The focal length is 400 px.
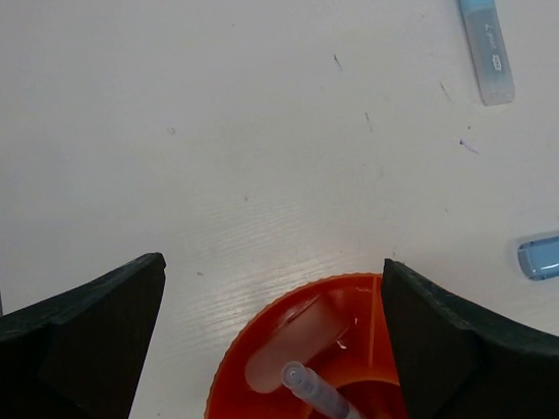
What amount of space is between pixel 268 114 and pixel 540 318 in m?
0.24

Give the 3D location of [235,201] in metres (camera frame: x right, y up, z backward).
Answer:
(-0.033, 0.006, -0.301)

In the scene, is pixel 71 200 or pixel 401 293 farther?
pixel 71 200

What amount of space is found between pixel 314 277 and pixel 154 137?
166 mm

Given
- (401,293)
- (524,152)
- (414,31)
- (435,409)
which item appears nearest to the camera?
(435,409)

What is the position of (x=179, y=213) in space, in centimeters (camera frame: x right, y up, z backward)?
(-7.5, -0.3, -30.2)

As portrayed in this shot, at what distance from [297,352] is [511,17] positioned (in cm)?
31.0

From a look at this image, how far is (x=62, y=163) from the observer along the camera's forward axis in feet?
1.05

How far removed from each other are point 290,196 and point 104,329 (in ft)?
0.68

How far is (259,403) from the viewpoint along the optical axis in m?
0.19

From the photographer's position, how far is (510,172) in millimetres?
289

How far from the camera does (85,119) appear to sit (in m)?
0.33

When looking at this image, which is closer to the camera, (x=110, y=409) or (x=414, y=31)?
(x=110, y=409)

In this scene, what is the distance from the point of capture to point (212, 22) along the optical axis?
1.111ft

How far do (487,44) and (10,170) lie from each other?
0.38 meters

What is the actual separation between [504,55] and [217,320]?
0.951ft

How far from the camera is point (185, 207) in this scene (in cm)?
30.3

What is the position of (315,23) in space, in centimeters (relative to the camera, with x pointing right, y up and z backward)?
(2.9, 15.2, -33.1)

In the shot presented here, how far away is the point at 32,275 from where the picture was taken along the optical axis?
0.983ft

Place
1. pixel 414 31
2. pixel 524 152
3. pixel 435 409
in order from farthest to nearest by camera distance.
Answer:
pixel 414 31 > pixel 524 152 > pixel 435 409

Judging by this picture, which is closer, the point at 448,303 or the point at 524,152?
the point at 448,303

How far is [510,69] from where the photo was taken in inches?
11.81

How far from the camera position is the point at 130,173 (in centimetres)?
31.3
